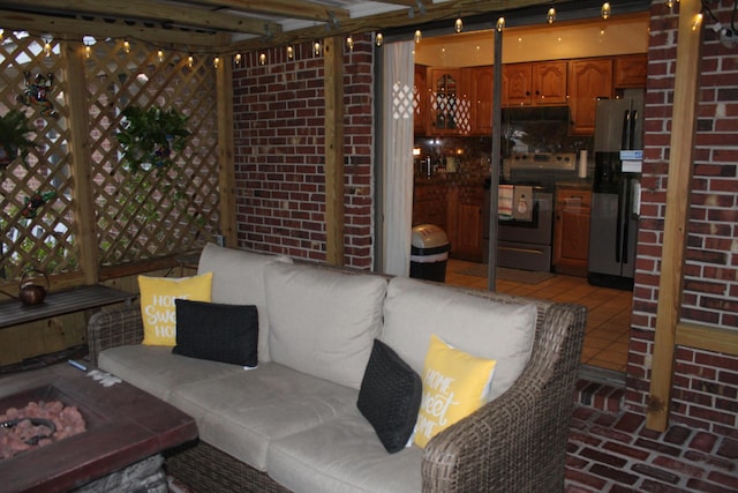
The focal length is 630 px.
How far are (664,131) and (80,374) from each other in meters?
2.78

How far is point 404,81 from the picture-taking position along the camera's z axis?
13.8ft

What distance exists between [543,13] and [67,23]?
2.87 metres

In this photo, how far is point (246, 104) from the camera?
488 centimetres

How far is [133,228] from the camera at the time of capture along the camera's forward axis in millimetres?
5004

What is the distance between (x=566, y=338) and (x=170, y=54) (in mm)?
3606

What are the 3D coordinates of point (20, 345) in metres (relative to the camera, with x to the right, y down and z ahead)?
(-2.25, 0.64, 4.08)

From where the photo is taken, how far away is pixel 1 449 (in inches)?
79.3

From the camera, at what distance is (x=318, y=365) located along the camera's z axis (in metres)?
2.75

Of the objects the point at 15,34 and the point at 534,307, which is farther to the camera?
the point at 15,34

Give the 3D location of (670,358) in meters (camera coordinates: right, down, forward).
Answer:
(1.40, 0.52, 2.94)

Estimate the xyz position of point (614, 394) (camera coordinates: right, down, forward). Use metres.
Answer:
(1.26, 0.76, 3.25)

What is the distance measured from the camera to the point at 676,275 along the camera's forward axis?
2.86 m

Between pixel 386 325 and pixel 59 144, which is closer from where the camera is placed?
pixel 386 325

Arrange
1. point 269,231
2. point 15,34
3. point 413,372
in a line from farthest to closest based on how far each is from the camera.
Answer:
point 269,231 > point 15,34 > point 413,372

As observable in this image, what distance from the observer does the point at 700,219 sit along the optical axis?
9.50 feet

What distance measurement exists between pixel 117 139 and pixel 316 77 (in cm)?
141

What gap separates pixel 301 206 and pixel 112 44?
1812mm

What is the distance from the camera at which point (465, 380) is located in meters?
2.05

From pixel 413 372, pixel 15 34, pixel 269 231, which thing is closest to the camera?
pixel 413 372

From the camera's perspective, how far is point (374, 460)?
2025mm

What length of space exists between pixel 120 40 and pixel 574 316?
351 centimetres

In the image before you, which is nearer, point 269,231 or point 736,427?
point 736,427
